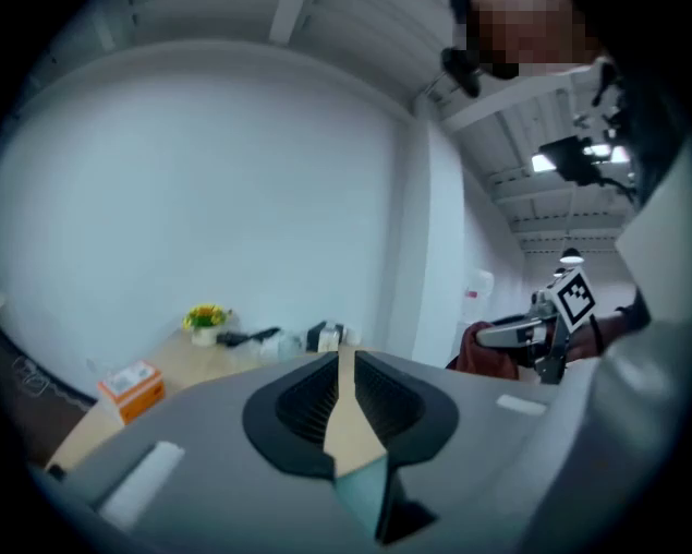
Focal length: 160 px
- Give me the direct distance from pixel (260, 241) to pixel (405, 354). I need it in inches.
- The distance is about 46.7 in.
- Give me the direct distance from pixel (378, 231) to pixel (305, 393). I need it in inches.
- The distance is about 46.5 in.
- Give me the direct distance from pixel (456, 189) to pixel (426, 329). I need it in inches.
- The distance is about 50.3 in.
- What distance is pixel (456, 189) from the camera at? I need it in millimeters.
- It's about 1246 mm away.
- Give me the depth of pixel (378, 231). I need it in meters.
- 1.156 m.
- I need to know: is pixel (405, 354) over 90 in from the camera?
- no
